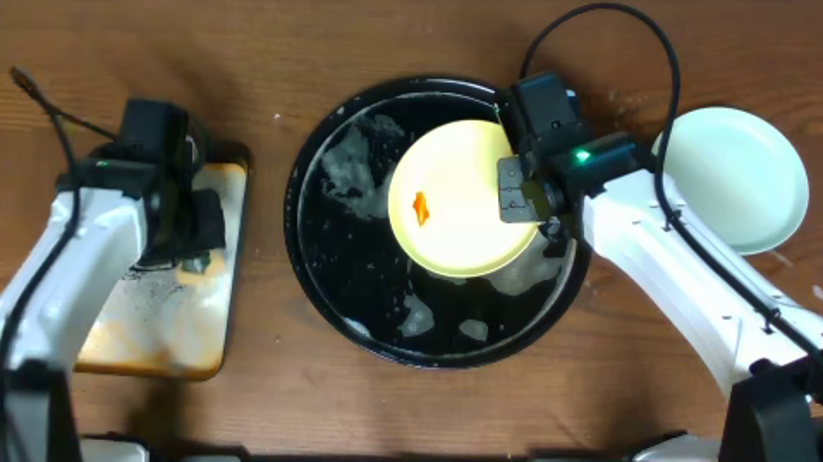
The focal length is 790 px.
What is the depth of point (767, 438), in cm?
41.4
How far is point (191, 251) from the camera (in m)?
0.781
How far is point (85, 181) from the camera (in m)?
0.606
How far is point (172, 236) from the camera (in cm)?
73.1
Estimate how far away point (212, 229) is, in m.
0.783
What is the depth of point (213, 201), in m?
0.788
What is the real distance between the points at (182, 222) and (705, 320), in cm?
45.4
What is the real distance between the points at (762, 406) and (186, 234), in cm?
50.8
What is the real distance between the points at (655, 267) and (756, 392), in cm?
11.5
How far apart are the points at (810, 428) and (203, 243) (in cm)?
53.3
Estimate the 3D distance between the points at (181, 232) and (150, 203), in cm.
12.4
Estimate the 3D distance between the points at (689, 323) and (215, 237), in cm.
44.5
